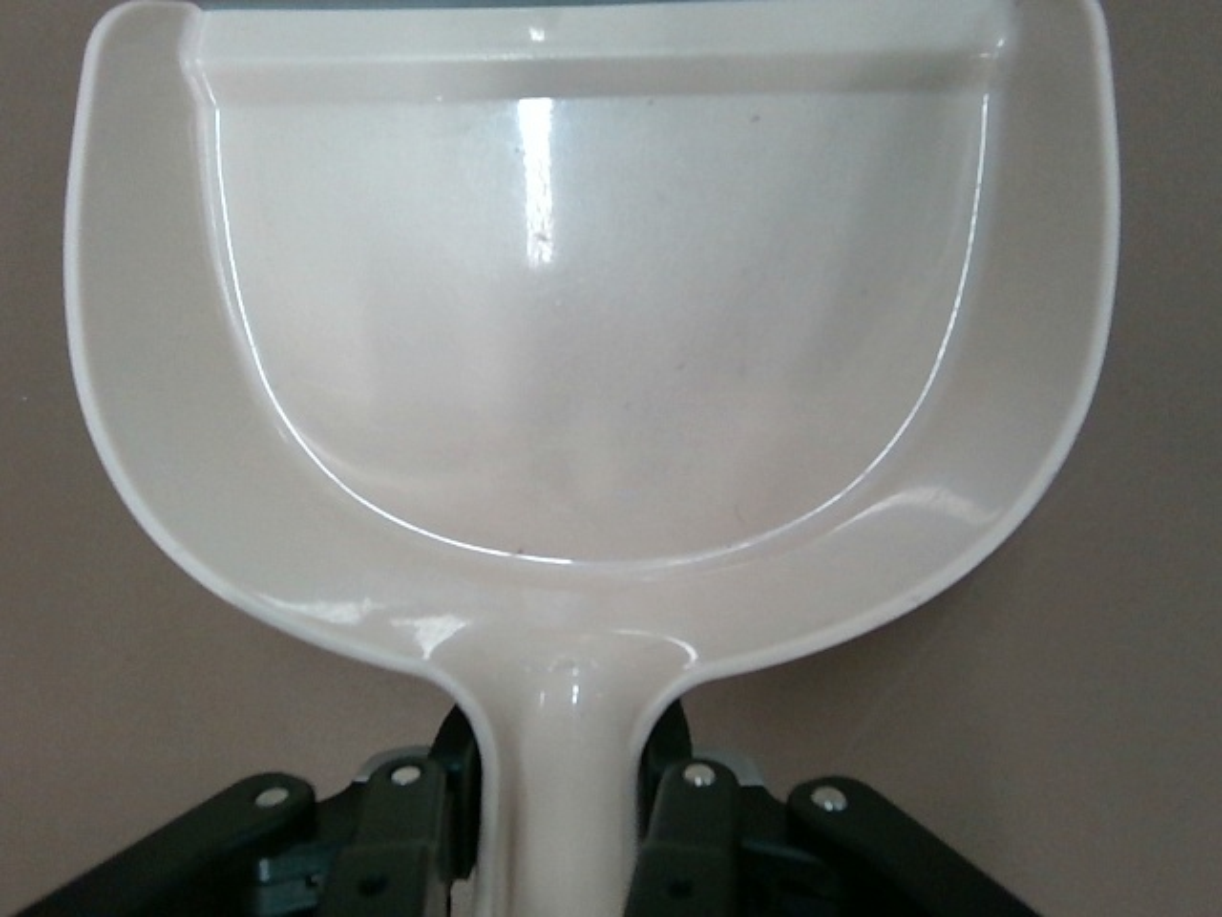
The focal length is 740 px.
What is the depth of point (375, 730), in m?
0.199
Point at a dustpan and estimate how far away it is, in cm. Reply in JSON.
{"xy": [575, 362], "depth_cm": 19.2}
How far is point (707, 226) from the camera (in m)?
0.191
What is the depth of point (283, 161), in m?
0.194
